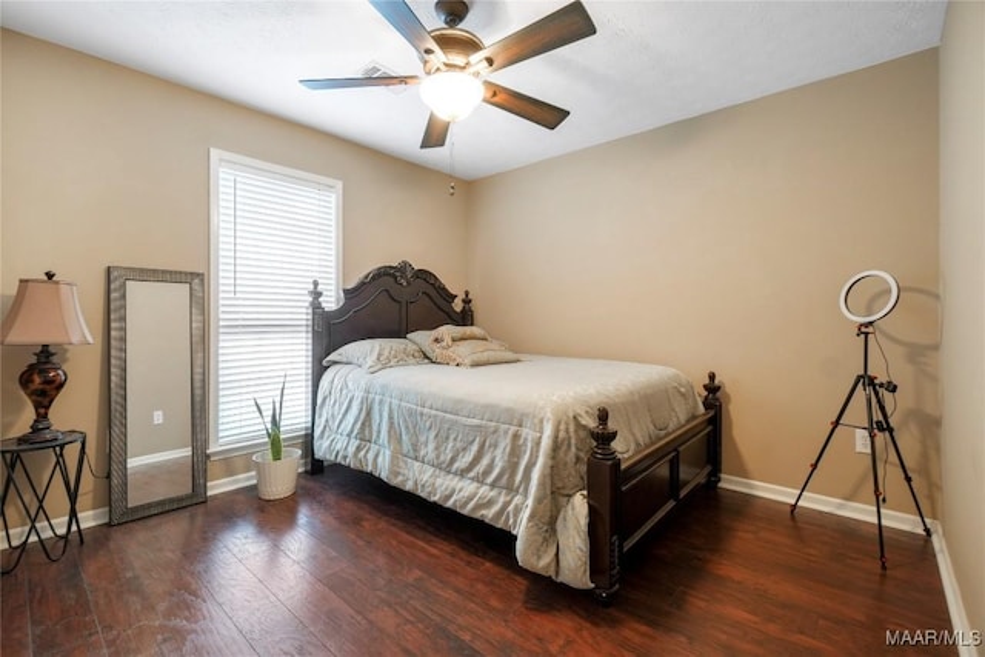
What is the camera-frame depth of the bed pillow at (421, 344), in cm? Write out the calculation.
Edges: (432, 330), (432, 362)
Real size across the view ≈ 25.8 cm
Size in the image = 362 - 330 = 32 px
Focal length ≈ 440 px
Depth = focal length · real size / size in the image = 440 · 25.8 / 32 = 354.8 cm
